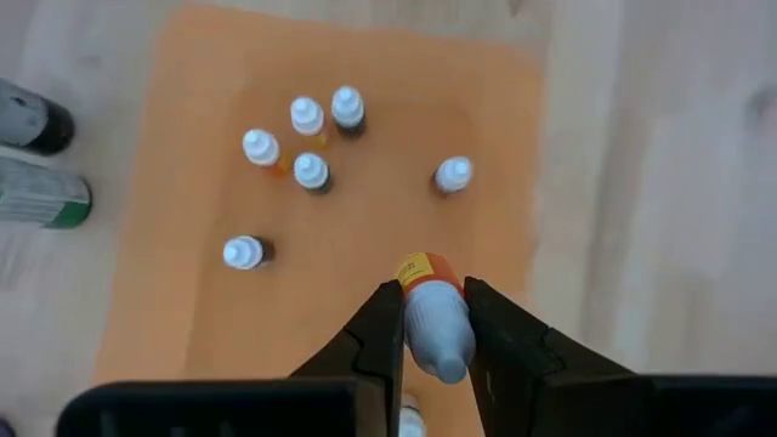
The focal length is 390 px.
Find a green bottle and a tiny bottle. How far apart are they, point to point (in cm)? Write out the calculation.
Green bottle: pixel (44, 194), depth ~ 20.6 cm
Tiny bottle: pixel (346, 98), depth ~ 20.8 cm
Offset in the image plane ~ 16.8 cm
Depth offset = 20.8 - 20.6 = 0.2 cm
Straight-line distance = sqrt(offset in the image plane**2 + depth offset**2) = sqrt(16.8**2 + 0.2**2) = 16.8 cm
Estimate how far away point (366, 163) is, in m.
0.249
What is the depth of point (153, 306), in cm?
23.7
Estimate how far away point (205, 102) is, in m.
0.249
